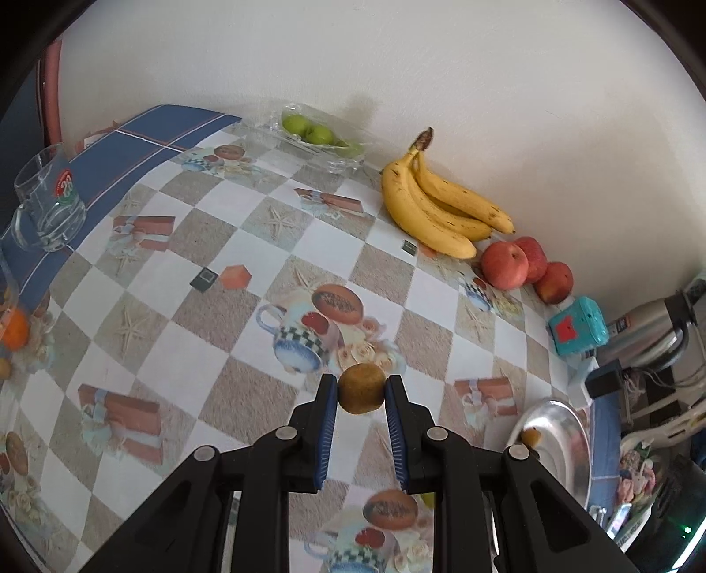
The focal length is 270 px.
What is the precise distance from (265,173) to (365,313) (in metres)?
0.240

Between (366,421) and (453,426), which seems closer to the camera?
(366,421)

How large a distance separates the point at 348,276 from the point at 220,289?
0.131 metres

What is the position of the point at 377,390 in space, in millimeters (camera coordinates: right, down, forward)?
(9, 37, 121)

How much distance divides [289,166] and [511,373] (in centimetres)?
41.9

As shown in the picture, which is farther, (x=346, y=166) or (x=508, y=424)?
(x=346, y=166)

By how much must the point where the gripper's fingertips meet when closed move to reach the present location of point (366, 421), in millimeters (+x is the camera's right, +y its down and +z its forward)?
(7, 61, 89)

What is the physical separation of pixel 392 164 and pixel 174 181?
291mm

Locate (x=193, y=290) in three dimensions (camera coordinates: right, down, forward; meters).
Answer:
(-0.154, -0.019, 0.220)

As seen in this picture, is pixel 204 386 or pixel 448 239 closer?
pixel 204 386

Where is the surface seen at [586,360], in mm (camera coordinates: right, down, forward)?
(430, 94, 368)

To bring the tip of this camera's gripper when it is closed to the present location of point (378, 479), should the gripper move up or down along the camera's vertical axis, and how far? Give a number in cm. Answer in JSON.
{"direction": "down", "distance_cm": 10.9}

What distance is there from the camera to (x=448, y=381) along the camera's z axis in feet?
0.874

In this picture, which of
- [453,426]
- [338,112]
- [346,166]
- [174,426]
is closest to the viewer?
[174,426]

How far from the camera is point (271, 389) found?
0.207 meters

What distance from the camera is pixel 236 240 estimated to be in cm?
25.9

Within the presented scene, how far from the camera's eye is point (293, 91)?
34.3 cm

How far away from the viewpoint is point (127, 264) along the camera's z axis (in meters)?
0.202

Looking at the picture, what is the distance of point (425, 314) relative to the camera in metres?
0.294

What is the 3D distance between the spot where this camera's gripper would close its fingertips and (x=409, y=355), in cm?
14.5

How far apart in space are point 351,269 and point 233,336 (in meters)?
0.141

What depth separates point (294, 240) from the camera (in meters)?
0.284

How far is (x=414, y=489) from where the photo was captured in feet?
0.210

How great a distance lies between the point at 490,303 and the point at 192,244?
1.240 feet

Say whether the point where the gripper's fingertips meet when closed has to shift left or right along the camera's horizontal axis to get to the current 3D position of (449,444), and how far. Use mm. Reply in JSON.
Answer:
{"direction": "right", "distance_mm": 27}

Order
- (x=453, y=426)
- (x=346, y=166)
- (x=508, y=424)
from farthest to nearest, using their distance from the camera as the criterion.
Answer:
(x=346, y=166) > (x=508, y=424) > (x=453, y=426)

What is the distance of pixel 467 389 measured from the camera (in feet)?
0.884
